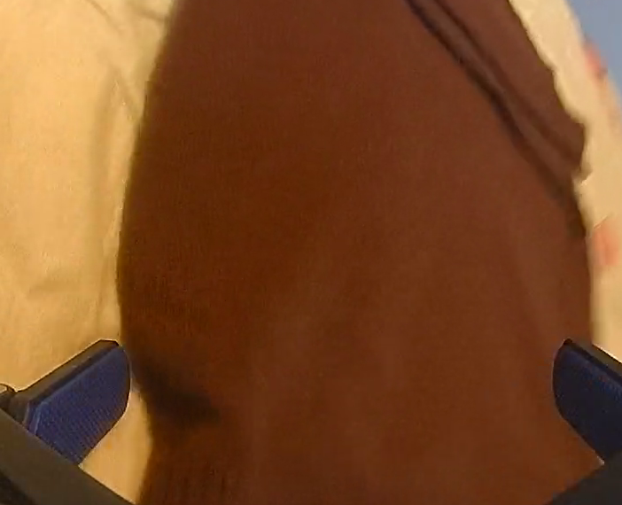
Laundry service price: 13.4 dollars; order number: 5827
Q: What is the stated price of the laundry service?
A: 13.4 dollars
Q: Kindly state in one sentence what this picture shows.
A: The picture shows a brown fabric item, apparently a garment, spread on a pale cloth beneath an open gripper.
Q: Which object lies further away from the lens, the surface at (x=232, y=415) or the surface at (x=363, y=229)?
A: the surface at (x=363, y=229)
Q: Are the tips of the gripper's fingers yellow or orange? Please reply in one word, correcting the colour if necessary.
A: Blue.
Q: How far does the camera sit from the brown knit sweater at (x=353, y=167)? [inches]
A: approximately 9.7in
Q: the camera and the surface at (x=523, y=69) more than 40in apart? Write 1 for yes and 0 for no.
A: 0
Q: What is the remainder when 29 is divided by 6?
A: The remainder is 5.
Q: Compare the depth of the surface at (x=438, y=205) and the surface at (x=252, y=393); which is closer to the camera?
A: the surface at (x=252, y=393)
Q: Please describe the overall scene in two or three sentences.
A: A large reddish-brown fabric item, which appears to be a knitted garment, fills most of the view. It lies on a pale yellowish cloth that has some pinkish marks towards the right. The two fingers of a gripper are visible at the lower left and lower right.
